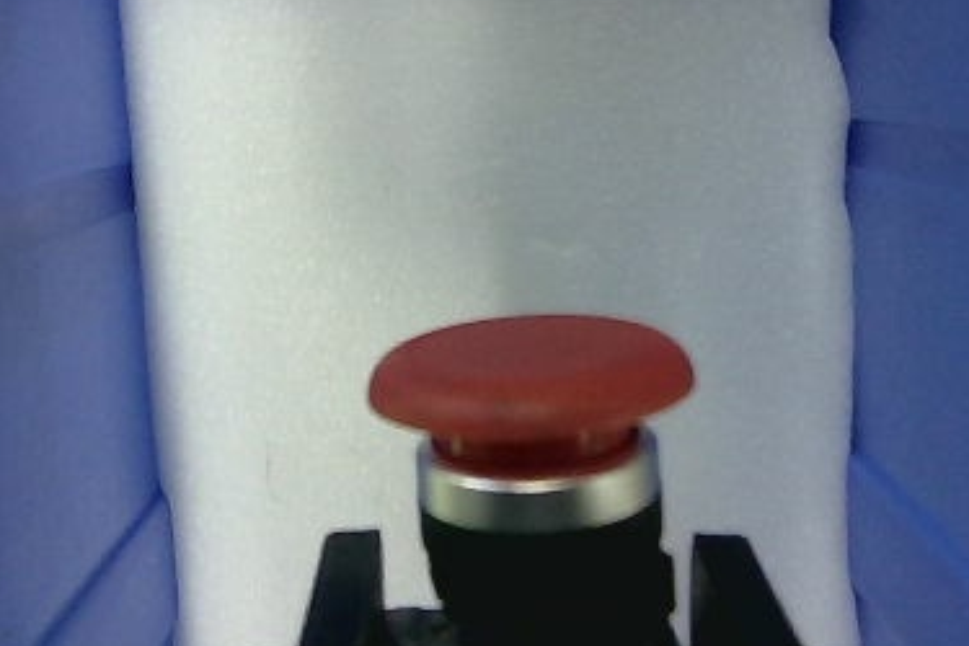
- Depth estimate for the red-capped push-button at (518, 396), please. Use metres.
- approximately 0.136 metres
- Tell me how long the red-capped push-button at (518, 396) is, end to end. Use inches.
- approximately 1.5 inches
